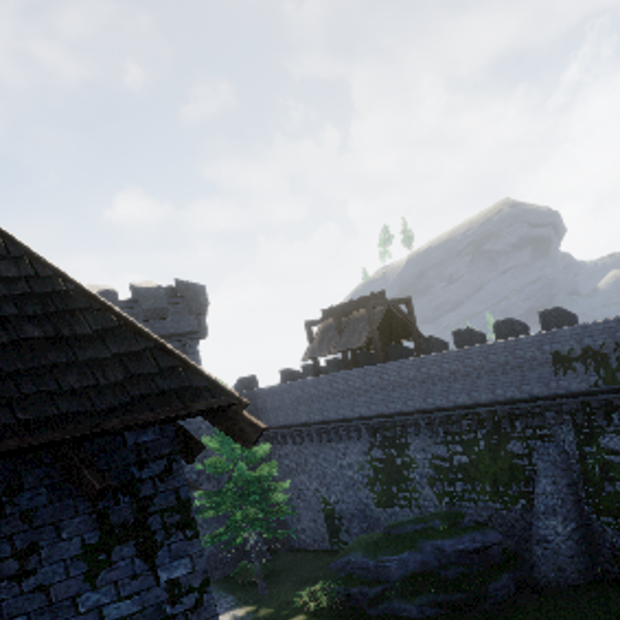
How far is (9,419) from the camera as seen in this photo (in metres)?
6.87

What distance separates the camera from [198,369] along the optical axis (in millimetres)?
7926

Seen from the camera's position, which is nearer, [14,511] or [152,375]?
[14,511]

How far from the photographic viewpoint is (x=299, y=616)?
29639mm

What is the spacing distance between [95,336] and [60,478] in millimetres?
1493

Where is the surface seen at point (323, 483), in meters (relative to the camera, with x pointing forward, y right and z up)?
(42.29, 0.93, -10.69)

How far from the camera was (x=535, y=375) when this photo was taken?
27.3 m

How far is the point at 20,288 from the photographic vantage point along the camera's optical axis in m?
8.01

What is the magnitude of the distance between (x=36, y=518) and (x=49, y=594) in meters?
0.74

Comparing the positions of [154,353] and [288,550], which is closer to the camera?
[154,353]

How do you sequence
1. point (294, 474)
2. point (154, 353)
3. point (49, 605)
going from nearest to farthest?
point (49, 605), point (154, 353), point (294, 474)

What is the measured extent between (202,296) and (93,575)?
3668 centimetres

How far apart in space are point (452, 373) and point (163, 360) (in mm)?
24905

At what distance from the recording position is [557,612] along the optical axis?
23.2 meters

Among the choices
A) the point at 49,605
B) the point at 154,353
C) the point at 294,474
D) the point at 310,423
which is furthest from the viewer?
the point at 294,474

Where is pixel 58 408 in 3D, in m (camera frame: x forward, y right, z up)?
(7.13, -2.27, -0.99)

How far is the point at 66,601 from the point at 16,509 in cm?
101

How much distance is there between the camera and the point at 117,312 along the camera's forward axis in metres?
8.14

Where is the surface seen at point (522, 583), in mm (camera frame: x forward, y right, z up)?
(26788, 8735, -11417)

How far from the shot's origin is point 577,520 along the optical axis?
2606cm

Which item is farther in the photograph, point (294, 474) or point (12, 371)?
point (294, 474)

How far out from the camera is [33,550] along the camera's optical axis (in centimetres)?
708

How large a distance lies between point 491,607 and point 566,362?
10042 mm
